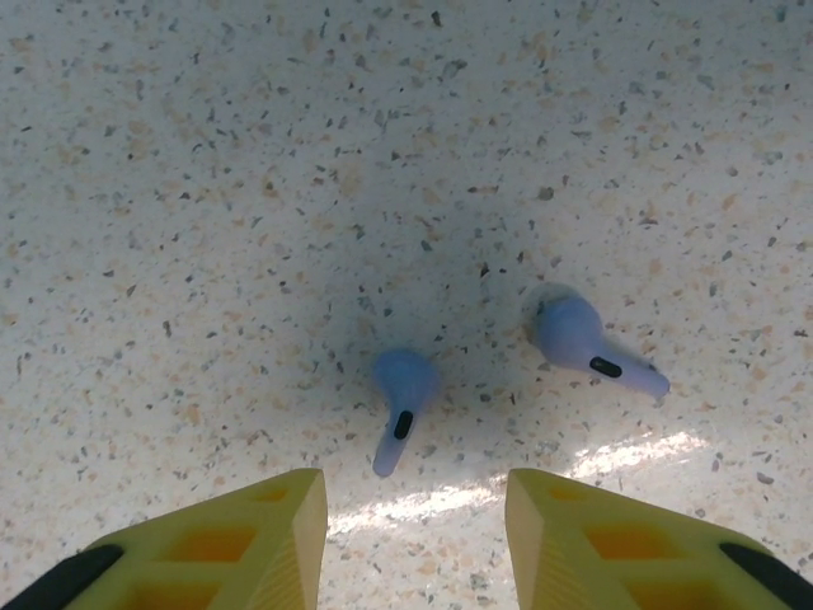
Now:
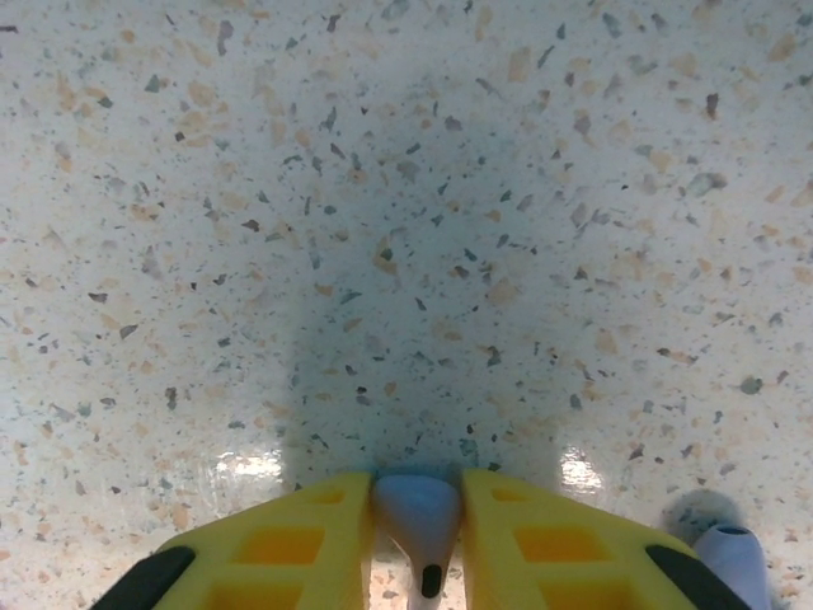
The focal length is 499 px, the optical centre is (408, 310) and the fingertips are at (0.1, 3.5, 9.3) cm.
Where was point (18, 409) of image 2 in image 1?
[79, 367]
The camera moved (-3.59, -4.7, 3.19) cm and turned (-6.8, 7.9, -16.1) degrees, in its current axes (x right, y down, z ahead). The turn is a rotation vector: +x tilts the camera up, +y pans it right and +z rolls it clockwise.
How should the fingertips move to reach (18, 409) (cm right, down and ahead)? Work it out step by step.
In image 1: (79, 367)
Lens distortion: small
Corrected for the turn = (79, 367) rotated by (6.8, -7.9, 16.1) degrees = (-26, 197)
Disparity in y = 197 - 409 = -212 px
Pixels from centre = 197 - 310 = -113 px
Depth = (focal length * move down - pixels from centre * move ahead) / disparity = (499 * (-4.7) - (-113) * 3.19) / (-212) = (-2345.3 - (-360.47)) / (-212) = -1984.83 / (-212) = 9.4 cm
Right of the camera = (x - centre x) * depth / focal length = (18 - 408) * 9.4 / 499 = -7.3 cm
Down from the camera = (y - centre y) * depth / focal length = (409 - 310) * 9.4 / 499 = 1.9 cm
Offset = (right, down, depth) - fingertips = (-7.3, 1.9, 9.4) - (0.1, 3.5, 9.3) = (-7.4, -1.6, 0.1) cm
Between the fingers? no
